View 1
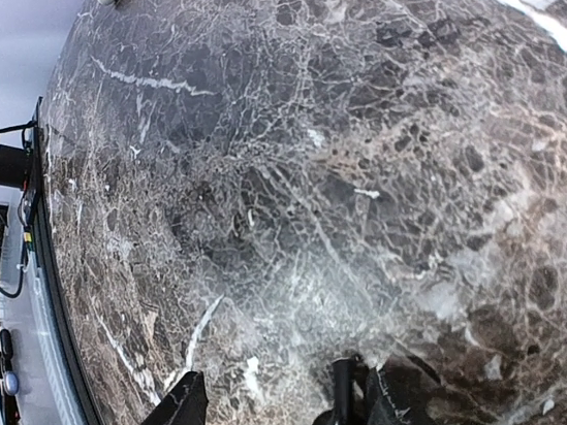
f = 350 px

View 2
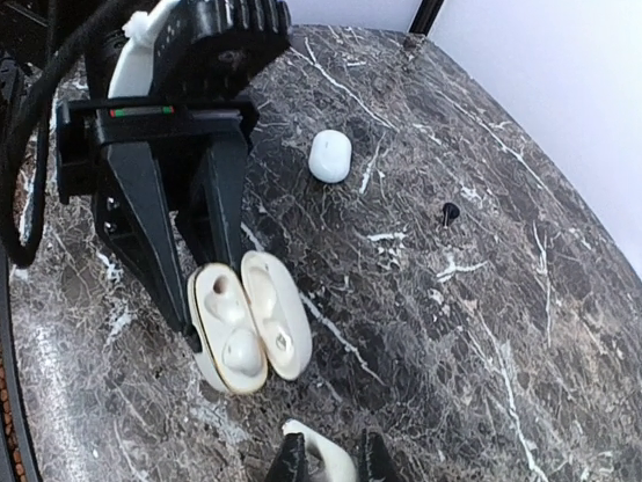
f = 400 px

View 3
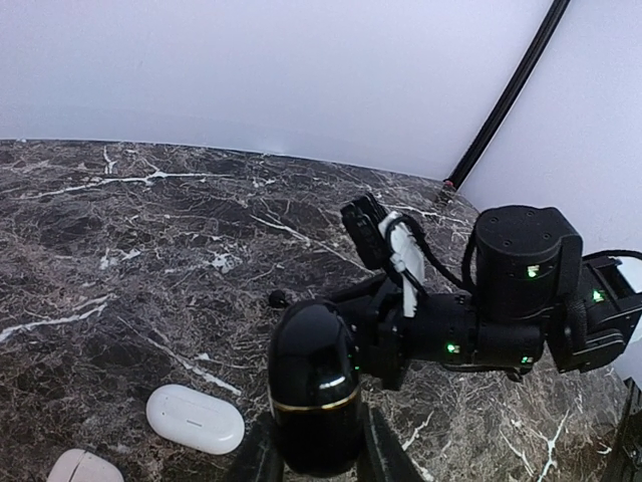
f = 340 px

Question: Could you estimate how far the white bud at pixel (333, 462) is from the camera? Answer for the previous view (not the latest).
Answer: 81 millimeters

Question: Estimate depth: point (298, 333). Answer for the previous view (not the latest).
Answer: 151 millimeters

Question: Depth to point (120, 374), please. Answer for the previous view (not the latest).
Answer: 226 millimeters

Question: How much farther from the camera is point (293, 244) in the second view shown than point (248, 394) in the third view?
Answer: 81 millimeters

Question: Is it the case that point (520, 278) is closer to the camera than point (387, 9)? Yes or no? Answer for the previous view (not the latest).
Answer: Yes

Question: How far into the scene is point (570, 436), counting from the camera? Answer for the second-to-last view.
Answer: 280 millimeters

